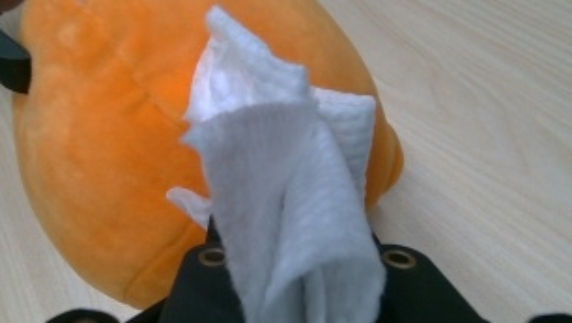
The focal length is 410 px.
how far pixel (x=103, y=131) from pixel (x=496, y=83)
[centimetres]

It comes to 18.5 cm.

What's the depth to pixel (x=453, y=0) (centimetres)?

It's roughly 24.3 cm from the lens.

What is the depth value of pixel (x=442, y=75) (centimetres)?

21.5 cm, roughly.

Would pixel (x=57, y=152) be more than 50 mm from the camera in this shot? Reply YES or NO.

YES

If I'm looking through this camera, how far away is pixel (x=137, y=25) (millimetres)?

The camera is 110 mm from pixel (x=137, y=25).

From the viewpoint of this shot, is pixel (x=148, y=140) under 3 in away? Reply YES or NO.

NO

